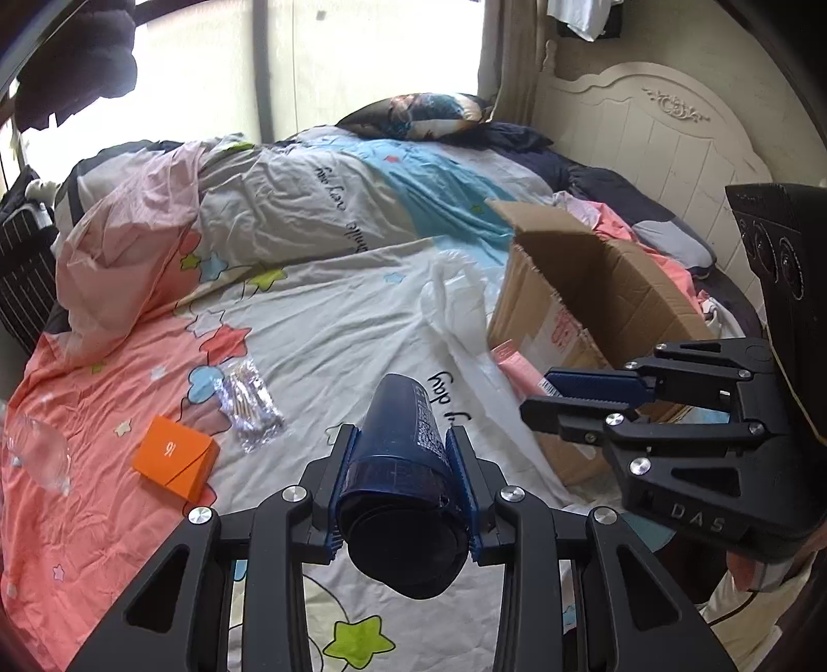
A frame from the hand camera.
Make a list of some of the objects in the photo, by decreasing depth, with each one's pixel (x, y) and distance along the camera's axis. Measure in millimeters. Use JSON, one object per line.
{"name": "pillow", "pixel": [420, 116], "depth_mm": 658}
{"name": "cardboard box", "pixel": [569, 296], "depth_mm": 425}
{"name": "white plastic bag", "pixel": [453, 304], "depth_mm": 401}
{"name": "orange box", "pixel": [179, 458], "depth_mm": 271}

